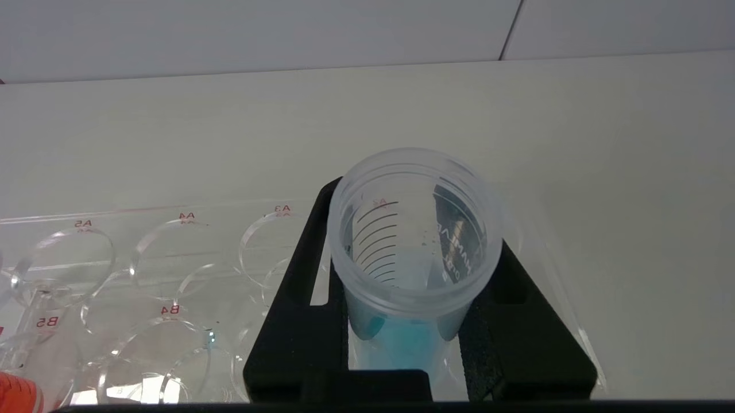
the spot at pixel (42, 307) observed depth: 19.5cm
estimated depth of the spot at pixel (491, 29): 28.9cm
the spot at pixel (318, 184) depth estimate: 24.2cm
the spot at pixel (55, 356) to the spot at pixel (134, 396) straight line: 5.0cm
